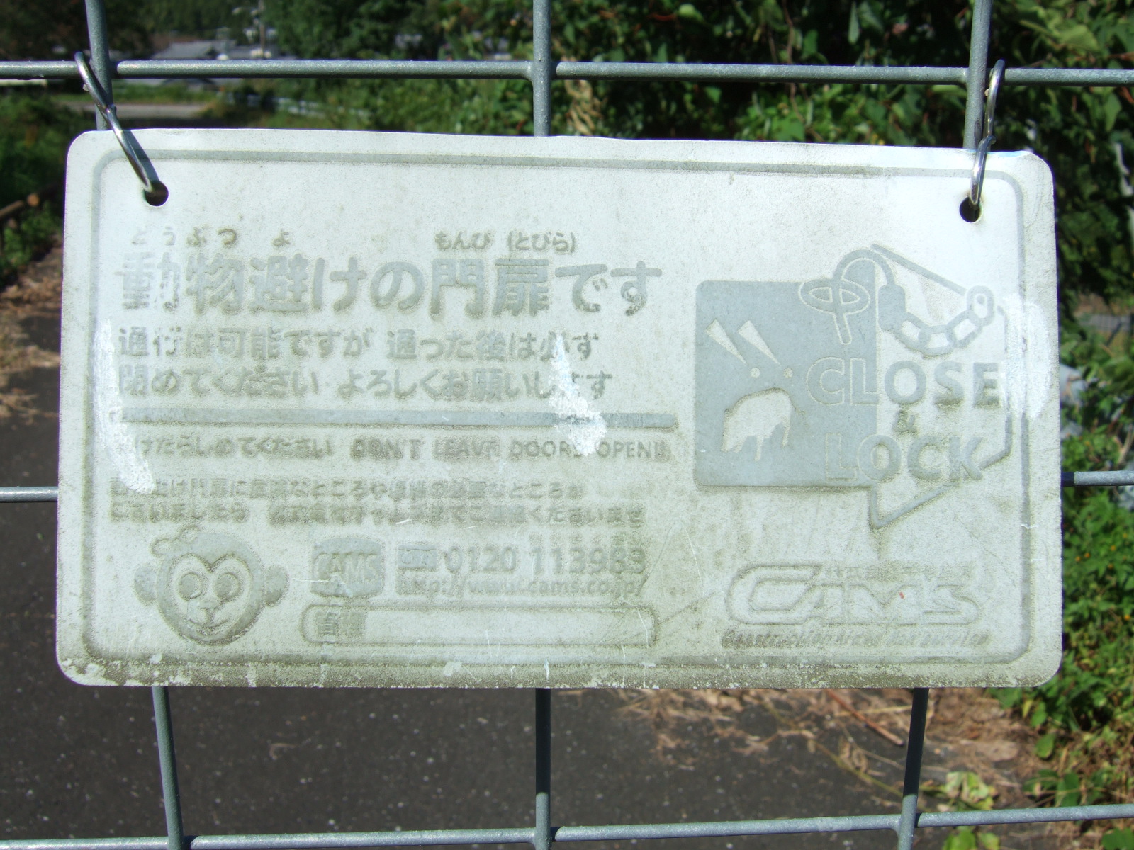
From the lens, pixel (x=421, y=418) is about 332mm away.
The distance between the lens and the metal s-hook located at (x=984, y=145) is 329mm.
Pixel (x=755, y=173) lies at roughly 334mm from the camera.
